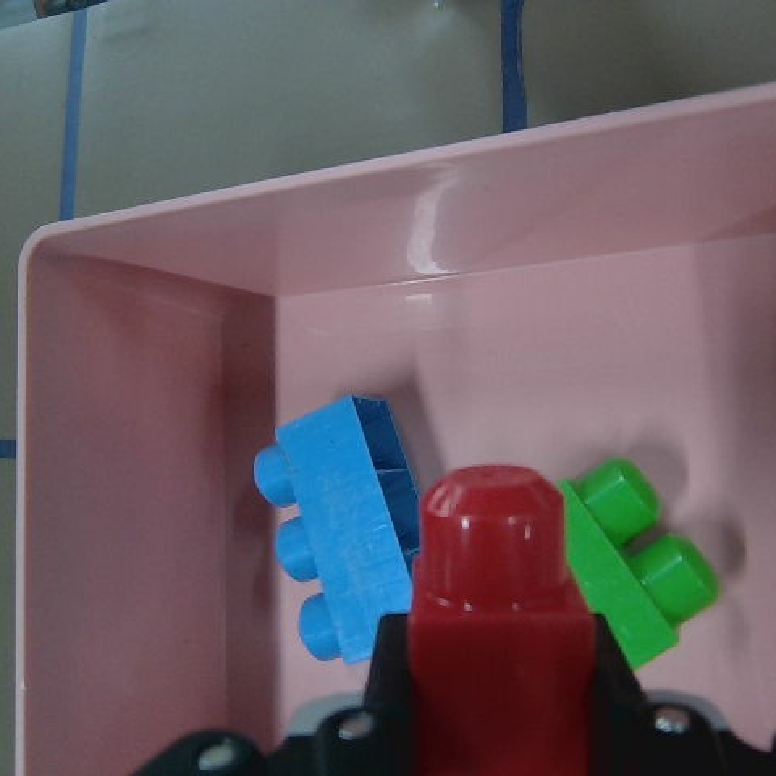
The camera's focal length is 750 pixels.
Say whether the arm needs to shift left or right to align with the blue block at pixel (333, 461). Answer in a sentence.
To grasp the blue block at pixel (333, 461), the jaws have to slide left.

Say how far the tool tip is from the green block at pixel (653, 589). Answer in centimeters. Reply in plain English.
Distance from the fingertips to the green block at pixel (653, 589): 10.5 centimeters.

Using the camera on my hand, how far up or down is the blue block at pixel (333, 461) from where I point? Answer in centimeters. Answer in a sentence.
The up/down move of the end effector in its own frame that lines it up with the blue block at pixel (333, 461) is 1.6 centimeters up.

